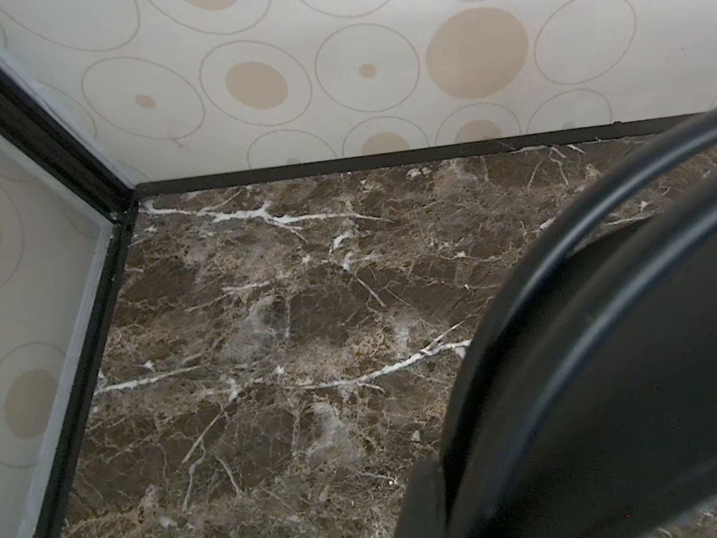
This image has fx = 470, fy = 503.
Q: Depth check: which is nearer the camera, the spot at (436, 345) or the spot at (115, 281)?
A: The spot at (436, 345) is nearer.
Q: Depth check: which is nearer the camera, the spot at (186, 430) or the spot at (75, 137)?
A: The spot at (186, 430) is nearer.
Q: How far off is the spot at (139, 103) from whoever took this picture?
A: That's 20.1 in.
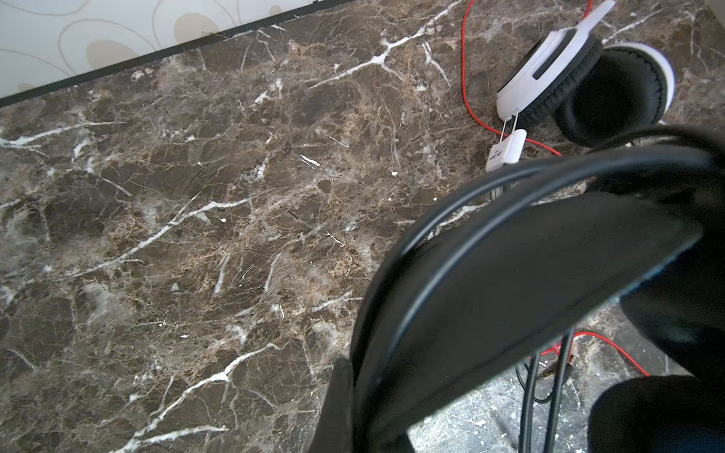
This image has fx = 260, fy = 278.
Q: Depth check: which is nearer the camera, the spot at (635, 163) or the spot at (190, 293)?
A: The spot at (635, 163) is nearer.
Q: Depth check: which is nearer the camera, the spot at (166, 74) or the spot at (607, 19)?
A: The spot at (166, 74) is nearer.
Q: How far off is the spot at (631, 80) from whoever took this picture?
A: That's 9.7 in.
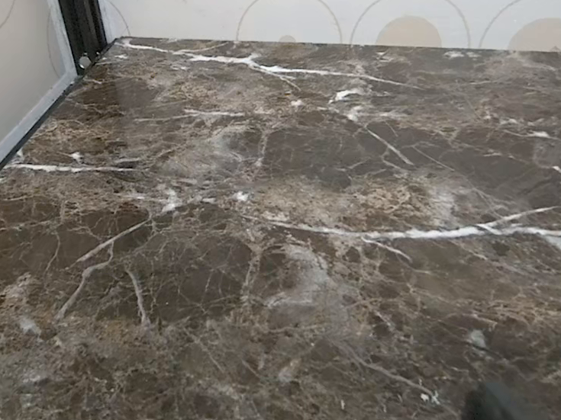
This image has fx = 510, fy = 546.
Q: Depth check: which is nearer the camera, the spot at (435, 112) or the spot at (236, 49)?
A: The spot at (435, 112) is nearer.
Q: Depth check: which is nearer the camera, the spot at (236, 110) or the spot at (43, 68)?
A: The spot at (236, 110) is nearer.
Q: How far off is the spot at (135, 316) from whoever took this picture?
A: That's 10.0 in.
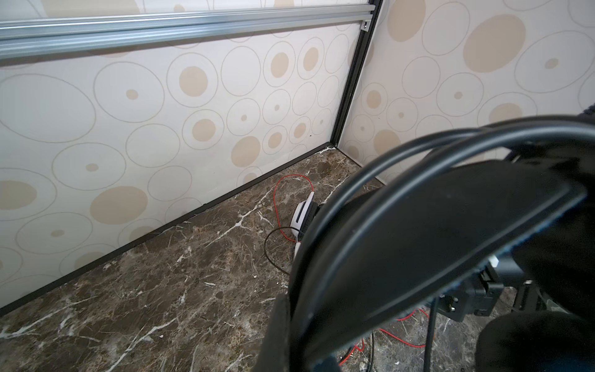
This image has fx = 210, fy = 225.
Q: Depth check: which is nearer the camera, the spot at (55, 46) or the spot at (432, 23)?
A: The spot at (55, 46) is nearer.
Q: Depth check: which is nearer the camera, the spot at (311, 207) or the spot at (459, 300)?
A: The spot at (459, 300) is nearer.
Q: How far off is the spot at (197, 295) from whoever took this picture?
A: That's 18.4 in.
